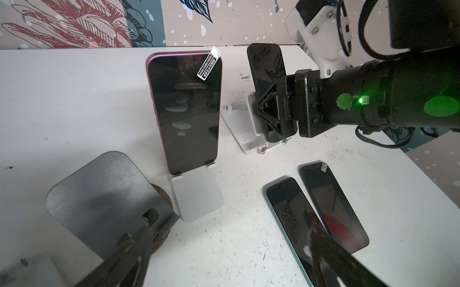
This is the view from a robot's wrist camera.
Input: find the forward offset of the sticker from the fingertips along the tool axis
1. 11.0 cm
2. 2.9 cm
3. 1.5 cm
4. 5.7 cm
Output: 1
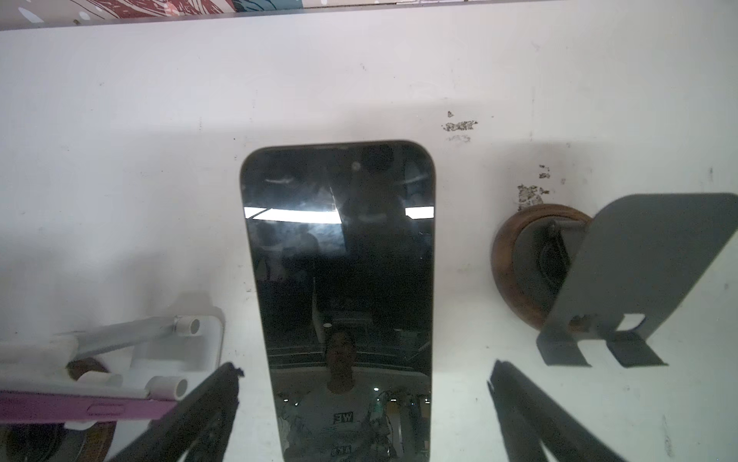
Input: find the forward offset of the black phone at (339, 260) from the fingertips along the tool axis
1. 4.3 cm
2. 1.2 cm
3. 2.3 cm
Output: 3
